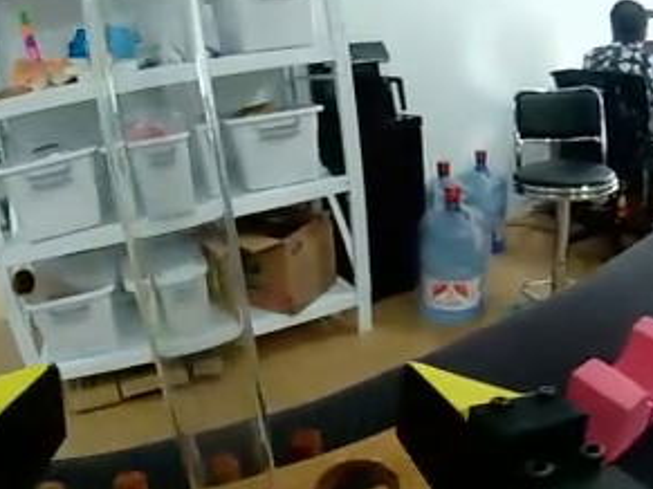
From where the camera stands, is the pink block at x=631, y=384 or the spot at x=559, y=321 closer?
The pink block at x=631, y=384.
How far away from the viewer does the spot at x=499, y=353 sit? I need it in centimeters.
29.8 centimeters.
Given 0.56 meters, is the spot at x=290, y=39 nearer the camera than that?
No.
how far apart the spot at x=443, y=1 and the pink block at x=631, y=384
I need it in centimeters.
214.6 centimeters.
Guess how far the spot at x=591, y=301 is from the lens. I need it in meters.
0.337 meters.
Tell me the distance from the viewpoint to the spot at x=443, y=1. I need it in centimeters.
194.2 centimeters.
